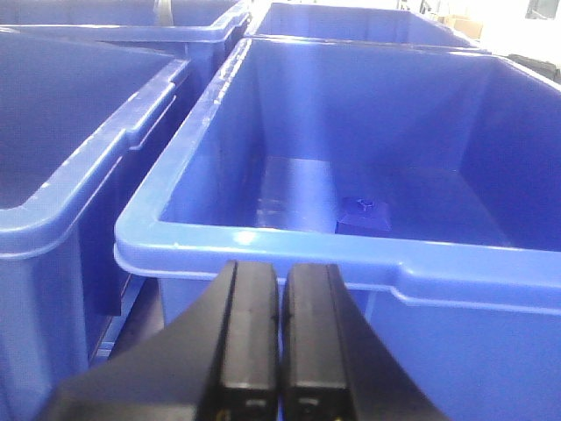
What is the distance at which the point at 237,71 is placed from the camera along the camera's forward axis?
0.42m

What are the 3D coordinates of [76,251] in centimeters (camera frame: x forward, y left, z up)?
(22.9, 10.2, -3.1)

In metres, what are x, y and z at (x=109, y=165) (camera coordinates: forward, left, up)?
(0.251, 0.093, 0.015)

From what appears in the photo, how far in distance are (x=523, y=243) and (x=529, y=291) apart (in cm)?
33.7

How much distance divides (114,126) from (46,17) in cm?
64.7

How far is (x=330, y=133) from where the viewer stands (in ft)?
2.07

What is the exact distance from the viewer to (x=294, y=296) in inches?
3.99

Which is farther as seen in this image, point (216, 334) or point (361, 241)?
point (361, 241)

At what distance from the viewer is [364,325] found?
0.297ft

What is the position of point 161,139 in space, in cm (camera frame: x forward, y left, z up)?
(36.3, 9.1, 4.3)

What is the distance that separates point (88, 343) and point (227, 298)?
0.673ft

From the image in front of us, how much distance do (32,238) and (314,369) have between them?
0.518ft

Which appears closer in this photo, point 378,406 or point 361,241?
point 378,406

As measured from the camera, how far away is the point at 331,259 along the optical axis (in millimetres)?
177

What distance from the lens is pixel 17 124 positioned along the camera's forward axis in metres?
0.51

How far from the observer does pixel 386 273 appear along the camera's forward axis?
6.91 inches

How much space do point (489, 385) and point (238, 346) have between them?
185 millimetres

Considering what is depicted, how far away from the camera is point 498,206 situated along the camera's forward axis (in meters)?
0.52

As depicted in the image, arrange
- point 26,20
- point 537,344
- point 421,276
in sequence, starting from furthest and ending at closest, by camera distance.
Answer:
point 26,20, point 537,344, point 421,276

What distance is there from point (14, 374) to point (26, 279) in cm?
6.7

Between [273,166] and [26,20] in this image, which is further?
[26,20]

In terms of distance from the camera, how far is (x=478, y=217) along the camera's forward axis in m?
0.53

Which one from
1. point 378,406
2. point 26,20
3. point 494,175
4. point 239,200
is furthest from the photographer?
point 26,20
